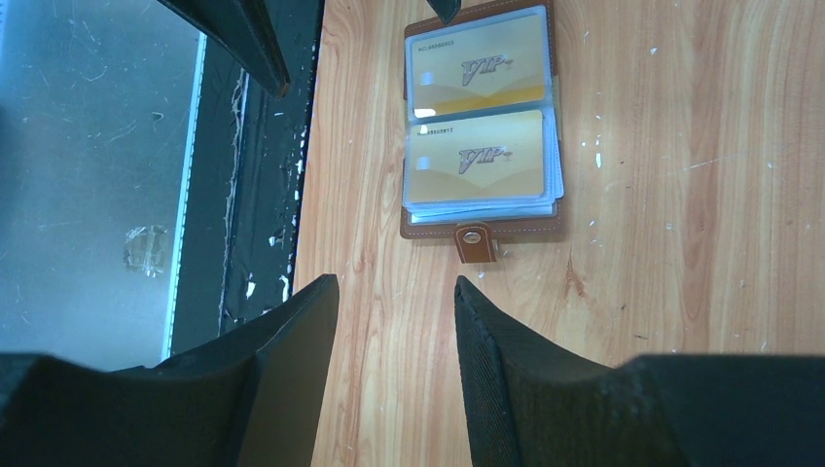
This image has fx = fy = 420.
depth from camera for the card holder @ 477,233
A rough figure will do.
Estimated at 0.26 m.
How far do I shift left or right to line up with the card holder @ 477,233? A rough figure will do.
Estimate: 0.05 m to the right.
